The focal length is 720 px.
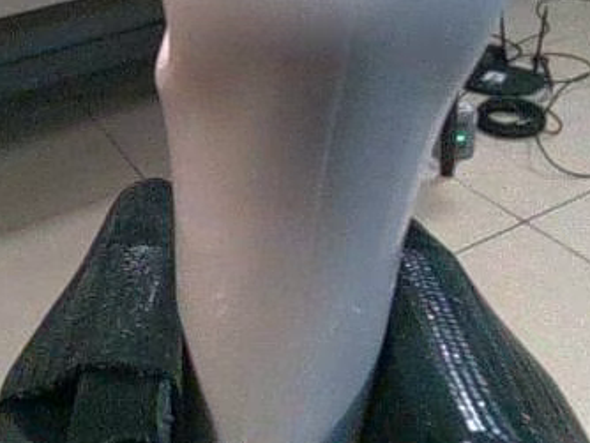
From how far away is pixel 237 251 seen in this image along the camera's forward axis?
2.26 inches

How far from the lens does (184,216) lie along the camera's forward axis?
0.060 meters

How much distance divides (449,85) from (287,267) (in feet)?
0.064

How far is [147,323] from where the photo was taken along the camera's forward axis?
2.46 inches

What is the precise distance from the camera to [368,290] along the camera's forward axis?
0.201 feet

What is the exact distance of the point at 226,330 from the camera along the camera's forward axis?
0.204ft

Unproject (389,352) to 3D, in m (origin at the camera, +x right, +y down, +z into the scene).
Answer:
(0.008, 0.012, 0.069)

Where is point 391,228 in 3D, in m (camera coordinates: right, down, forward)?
(0.008, 0.000, 0.060)

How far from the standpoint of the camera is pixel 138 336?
2.41 inches

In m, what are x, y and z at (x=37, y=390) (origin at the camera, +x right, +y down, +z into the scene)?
(-0.022, 0.014, 0.060)

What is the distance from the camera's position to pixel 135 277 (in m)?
0.066

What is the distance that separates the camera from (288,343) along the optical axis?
0.202ft

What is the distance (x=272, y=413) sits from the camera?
6.6 cm
